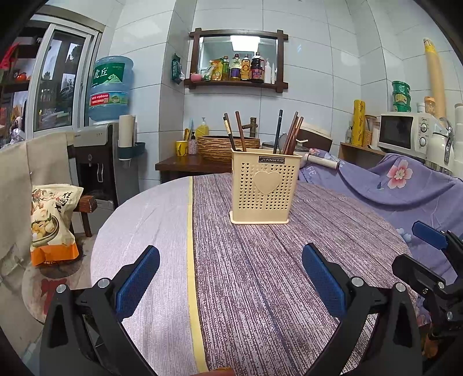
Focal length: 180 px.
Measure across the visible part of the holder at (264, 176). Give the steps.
True span ≈ 13.2 cm
Edges: (232, 185), (295, 188)
Span in pixels = √((295 − 232)² + (188 − 185)²) = 63 px
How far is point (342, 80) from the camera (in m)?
1.028
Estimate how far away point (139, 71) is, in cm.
79.5
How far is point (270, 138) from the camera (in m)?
1.278
